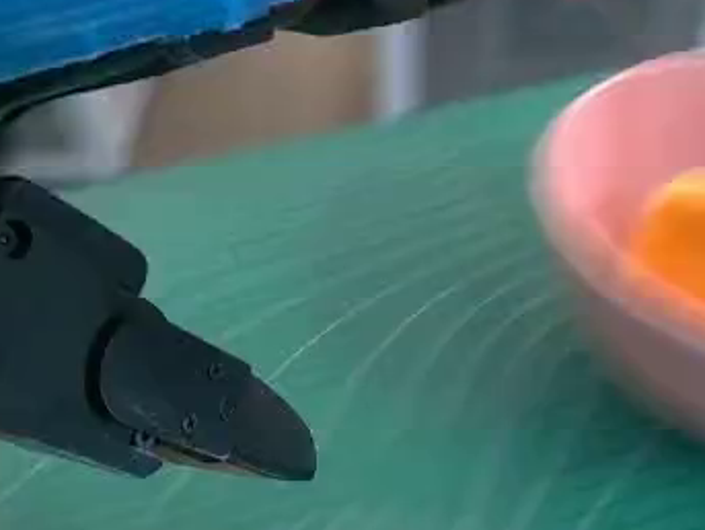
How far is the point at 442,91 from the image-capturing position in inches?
46.86

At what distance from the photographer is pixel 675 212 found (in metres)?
0.346

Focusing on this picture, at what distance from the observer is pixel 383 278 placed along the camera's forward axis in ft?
1.361

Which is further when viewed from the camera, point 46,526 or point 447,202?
point 447,202

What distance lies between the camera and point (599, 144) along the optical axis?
0.365 meters

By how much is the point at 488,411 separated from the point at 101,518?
16.6 cm

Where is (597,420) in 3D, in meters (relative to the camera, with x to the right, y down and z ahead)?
(0.103, 0.066, 0.347)

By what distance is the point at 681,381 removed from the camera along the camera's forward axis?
28.9 cm

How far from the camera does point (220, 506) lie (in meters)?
0.322

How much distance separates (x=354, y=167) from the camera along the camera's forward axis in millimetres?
485

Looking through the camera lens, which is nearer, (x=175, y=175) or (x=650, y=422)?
(x=650, y=422)

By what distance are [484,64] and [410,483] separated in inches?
37.58

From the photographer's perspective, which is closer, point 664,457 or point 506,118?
point 664,457

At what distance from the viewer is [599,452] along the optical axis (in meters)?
0.336

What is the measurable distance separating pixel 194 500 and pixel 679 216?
0.767 feet

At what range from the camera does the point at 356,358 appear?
377 mm

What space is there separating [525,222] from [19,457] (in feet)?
0.913

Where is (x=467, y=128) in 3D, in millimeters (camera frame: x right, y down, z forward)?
(72, -87, 509)

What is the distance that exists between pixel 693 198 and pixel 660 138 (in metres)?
0.048

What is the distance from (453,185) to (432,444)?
0.582 feet

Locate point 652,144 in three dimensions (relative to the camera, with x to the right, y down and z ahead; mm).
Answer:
(140, -56, 379)
